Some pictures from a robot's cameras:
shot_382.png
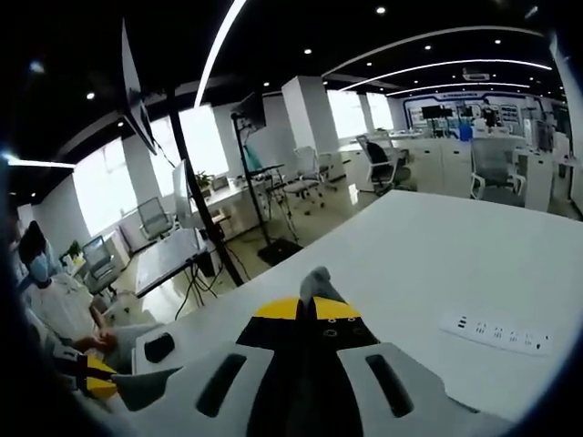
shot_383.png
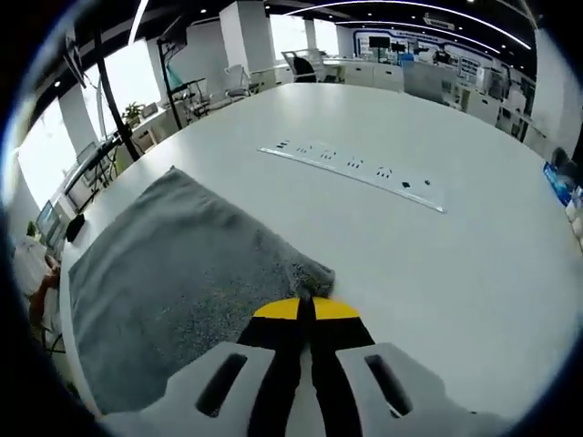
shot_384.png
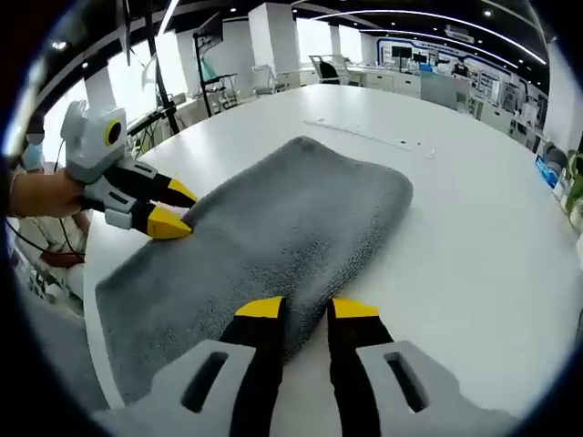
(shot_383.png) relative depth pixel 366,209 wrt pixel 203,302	0.06 m.
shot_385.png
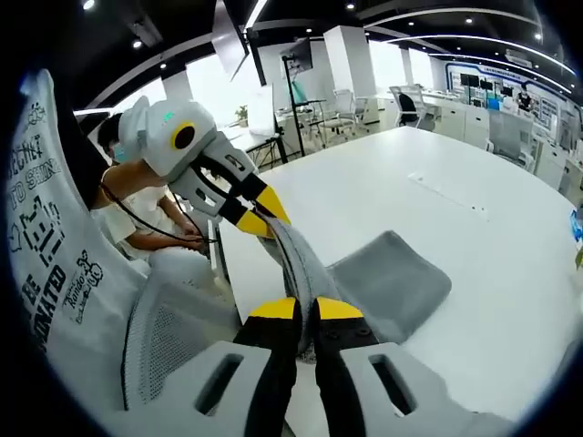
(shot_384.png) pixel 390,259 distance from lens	0.15 m.
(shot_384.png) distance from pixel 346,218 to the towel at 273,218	0.06 m.
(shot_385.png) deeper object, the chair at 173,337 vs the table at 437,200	The table.
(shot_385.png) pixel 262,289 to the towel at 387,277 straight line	0.23 m.
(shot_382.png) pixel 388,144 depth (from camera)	2.26 m.
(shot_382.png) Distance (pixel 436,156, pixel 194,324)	2.62 m.
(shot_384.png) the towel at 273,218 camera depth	0.17 m.
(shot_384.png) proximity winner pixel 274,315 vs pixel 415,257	Pixel 274,315.
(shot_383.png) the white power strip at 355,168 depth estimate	0.24 m.
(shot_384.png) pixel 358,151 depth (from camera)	0.28 m.
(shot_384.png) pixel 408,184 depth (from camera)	0.18 m.
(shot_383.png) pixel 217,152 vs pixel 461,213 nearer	Pixel 461,213.
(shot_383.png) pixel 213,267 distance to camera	0.15 m.
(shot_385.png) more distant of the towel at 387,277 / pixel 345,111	Pixel 345,111.
